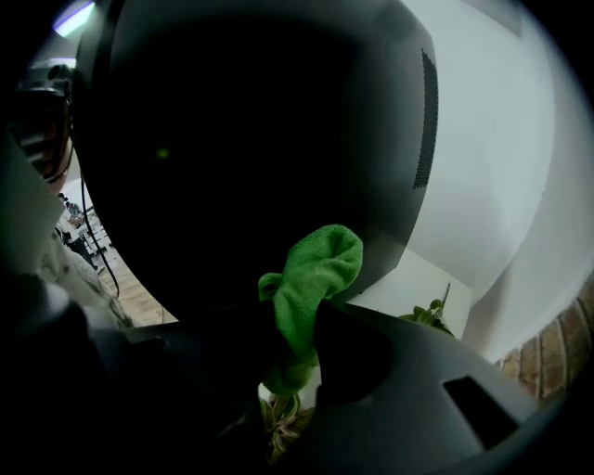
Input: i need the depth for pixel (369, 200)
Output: About 0.128 meters from the camera.
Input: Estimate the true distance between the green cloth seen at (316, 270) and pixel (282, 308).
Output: Approximately 0.035 meters.
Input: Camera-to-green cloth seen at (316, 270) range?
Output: 0.097 meters or so.
